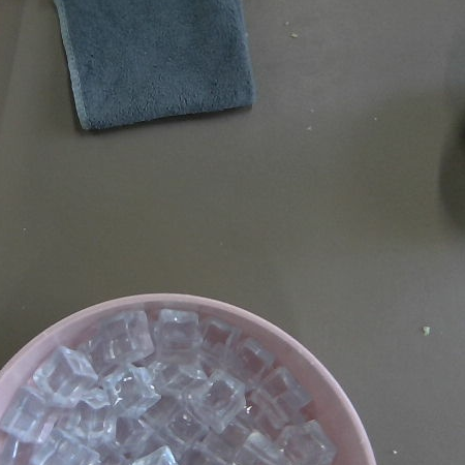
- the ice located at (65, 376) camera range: 25.8cm.
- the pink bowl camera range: 23.0cm.
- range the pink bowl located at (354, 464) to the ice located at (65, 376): 15.3cm.
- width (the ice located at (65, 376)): 3.0cm.
